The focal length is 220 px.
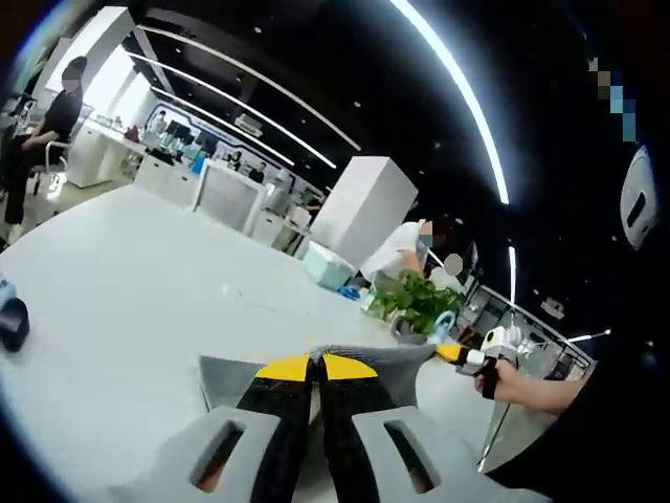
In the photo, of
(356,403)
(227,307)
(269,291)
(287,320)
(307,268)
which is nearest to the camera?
(356,403)

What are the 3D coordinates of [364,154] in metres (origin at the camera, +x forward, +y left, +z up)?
(3.909, -0.785, 1.910)

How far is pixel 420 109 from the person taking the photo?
2062 millimetres

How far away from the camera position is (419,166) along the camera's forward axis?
3.183 meters

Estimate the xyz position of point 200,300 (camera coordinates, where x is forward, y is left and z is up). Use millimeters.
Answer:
(364, 231, -86)

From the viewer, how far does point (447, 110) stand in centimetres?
179.3

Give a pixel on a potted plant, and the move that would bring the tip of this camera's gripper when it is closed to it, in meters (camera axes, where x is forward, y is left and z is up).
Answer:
(417,304), offset (0.702, -0.380, -0.152)

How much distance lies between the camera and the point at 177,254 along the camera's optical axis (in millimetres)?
458

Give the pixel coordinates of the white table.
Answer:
(126, 283)

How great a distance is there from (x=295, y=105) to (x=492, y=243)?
15.287 ft

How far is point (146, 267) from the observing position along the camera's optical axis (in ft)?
1.065

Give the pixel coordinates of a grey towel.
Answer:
[225, 379]

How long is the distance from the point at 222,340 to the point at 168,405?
16.2 cm

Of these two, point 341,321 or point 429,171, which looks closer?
point 341,321

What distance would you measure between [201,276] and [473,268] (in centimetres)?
216.7

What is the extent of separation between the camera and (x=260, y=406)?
0.203 feet

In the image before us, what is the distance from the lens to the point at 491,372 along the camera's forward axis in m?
0.268

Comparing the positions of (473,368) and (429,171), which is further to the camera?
(429,171)

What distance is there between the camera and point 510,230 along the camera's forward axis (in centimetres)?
274.6

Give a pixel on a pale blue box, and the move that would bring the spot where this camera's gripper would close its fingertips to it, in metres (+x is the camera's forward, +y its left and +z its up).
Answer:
(331,270), offset (0.830, -0.034, -0.021)

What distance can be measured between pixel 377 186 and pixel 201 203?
9.411 ft
